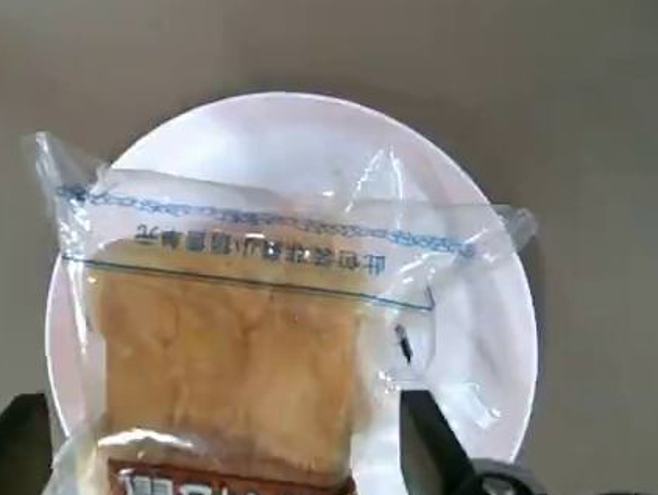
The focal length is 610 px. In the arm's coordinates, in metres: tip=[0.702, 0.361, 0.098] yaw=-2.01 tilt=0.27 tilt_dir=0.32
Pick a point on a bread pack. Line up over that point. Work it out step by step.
Bread pack: pixel (229, 367)
Spot straight below the gripper: (248, 375)
Gap right in the image ~ -0.005 m
Gap up in the image ~ 0.002 m
Image right, in the arm's axes = (cos(yaw), sin(yaw)) = (cos(-2.01), sin(-2.01)) = (-0.425, -0.905)
Image up, in the arm's axes = (-sin(yaw), cos(yaw)) = (0.905, -0.425)
Move = gap right * image right + gap up * image up = -0.005 * (-0.425, -0.905) + 0.002 * (0.905, -0.425) = (0.004, 0.004) m
New position = tip + move = (0.702, 0.361) + (0.004, 0.004) = (0.706, 0.365) m
Distance to move = sqrt(0.004**2 + 0.004**2) = 0.006 m
Already lined up (within 0.02 m)? 0.006 < 0.02, so yes
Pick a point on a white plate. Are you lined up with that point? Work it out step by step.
White plate: pixel (501, 345)
Spot straight below the gripper: (248, 375)
Gap right in the image ~ 0.079 m
Gap up in the image ~ 0.001 m
Image right, in the arm's axes = (cos(yaw), sin(yaw)) = (cos(-2.01), sin(-2.01)) = (-0.425, -0.905)
Image up, in the arm's axes = (-sin(yaw), cos(yaw)) = (0.905, -0.425)
Move = gap right * image right + gap up * image up = 0.079 * (-0.425, -0.905) + 0.001 * (0.905, -0.425) = (-0.033, -0.072) m
New position = tip + move = (0.702, 0.361) + (-0.033, -0.072) = (0.669, 0.289) m
Distance to move = sqrt((-0.033)**2 + (-0.072)**2) = 0.079 m
Lined up (within 0.02 m)? 0.079 >= 0.02, so no
